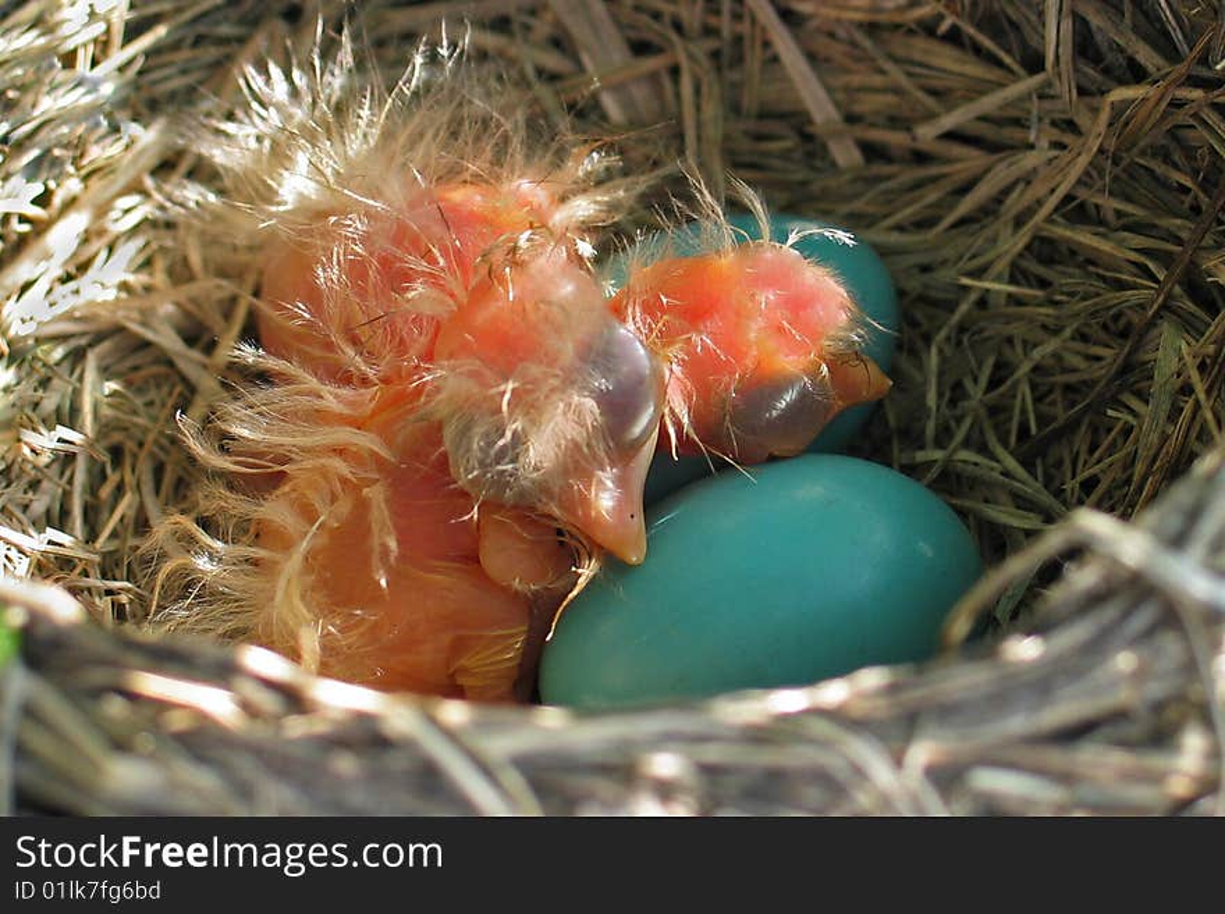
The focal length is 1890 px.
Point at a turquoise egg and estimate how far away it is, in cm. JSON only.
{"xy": [766, 587], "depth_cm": 11.9}
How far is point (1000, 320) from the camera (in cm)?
14.7
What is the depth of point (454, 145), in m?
0.144
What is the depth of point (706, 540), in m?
0.123
